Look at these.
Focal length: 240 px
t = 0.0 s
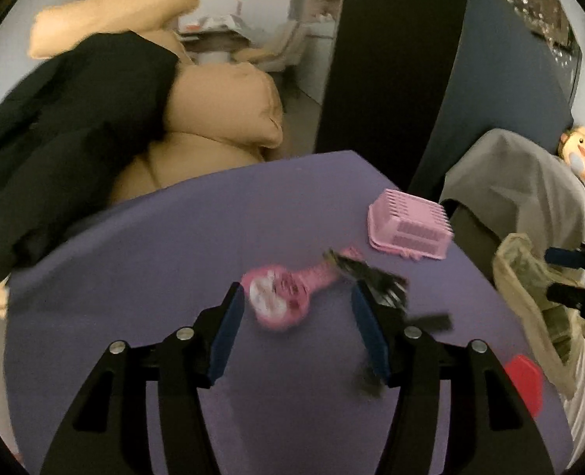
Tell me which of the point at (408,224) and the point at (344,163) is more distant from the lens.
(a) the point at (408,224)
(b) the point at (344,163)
(b)
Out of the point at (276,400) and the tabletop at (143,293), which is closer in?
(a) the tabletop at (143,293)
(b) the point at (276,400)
(b)
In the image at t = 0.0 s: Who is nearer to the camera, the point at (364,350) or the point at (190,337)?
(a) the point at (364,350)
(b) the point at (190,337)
(b)
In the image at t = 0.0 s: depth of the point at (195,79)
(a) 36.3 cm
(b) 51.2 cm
(a)
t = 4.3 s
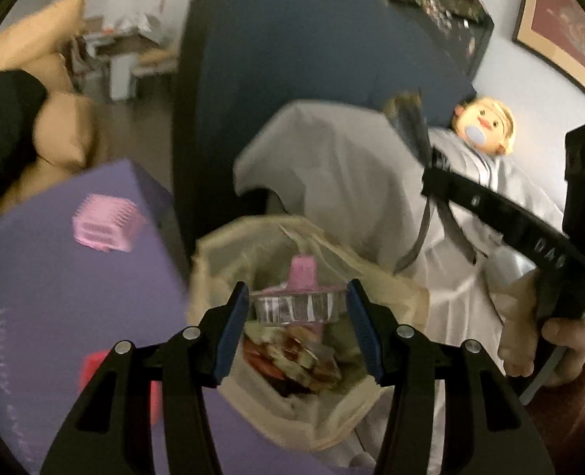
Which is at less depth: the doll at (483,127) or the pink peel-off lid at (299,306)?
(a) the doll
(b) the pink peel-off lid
(b)
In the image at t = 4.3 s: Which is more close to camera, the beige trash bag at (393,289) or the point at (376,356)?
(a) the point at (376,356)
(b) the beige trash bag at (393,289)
(a)
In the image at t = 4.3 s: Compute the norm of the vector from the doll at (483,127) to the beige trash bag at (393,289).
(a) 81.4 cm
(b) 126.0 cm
(a)
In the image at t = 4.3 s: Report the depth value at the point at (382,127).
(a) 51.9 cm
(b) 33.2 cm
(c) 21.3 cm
(b)
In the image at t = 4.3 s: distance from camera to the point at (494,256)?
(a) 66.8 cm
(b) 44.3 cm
(b)
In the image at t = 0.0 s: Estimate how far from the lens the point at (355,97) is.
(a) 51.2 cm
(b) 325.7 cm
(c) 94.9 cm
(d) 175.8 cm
(a)
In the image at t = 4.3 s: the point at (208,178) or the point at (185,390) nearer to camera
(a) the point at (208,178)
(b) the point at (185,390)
(b)
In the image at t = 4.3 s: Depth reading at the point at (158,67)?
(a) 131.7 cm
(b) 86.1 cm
(a)
